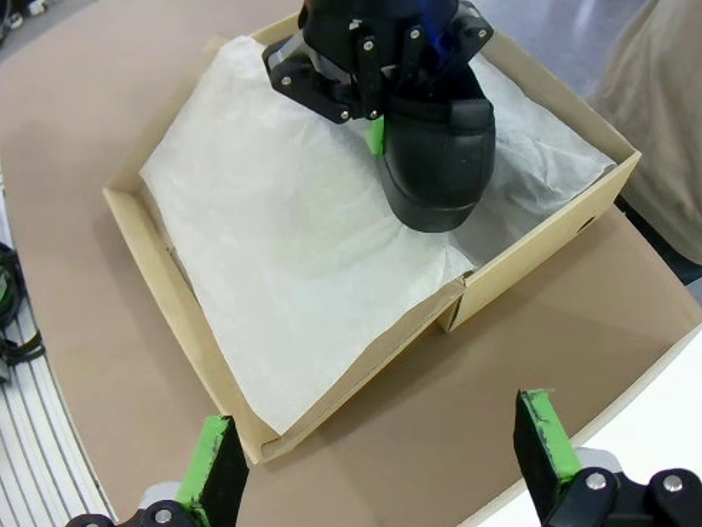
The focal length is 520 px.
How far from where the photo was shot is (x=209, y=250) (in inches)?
18.13

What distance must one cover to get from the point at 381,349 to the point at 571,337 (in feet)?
0.684

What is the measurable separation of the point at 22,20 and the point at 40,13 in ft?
0.408

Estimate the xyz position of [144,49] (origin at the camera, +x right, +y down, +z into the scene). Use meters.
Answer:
(-0.301, -0.308, 0.664)

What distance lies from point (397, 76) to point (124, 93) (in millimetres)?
502

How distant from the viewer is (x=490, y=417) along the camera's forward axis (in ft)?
1.398

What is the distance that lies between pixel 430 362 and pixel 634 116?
0.431 metres

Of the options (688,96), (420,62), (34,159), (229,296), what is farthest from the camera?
(34,159)

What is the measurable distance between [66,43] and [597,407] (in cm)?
88.4

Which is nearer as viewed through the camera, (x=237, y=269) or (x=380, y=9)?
(x=380, y=9)

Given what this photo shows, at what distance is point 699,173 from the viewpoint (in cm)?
52.3

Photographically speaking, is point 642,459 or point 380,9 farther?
point 642,459

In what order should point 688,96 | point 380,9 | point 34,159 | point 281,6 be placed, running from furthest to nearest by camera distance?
point 281,6 → point 34,159 → point 688,96 → point 380,9

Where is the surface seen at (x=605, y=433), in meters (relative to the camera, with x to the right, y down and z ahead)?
(0.157, 0.105, 0.280)

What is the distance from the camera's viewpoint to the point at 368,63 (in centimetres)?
25.4

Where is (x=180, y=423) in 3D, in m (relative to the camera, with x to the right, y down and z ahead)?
(-0.158, 0.145, 0.443)

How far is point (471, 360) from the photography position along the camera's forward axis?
17.70 inches

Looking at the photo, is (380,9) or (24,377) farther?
(24,377)

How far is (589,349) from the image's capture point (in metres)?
0.444

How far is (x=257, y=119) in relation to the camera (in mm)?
444

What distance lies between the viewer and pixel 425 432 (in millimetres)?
426

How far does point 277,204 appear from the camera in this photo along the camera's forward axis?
0.430 metres

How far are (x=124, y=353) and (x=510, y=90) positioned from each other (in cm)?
46.0
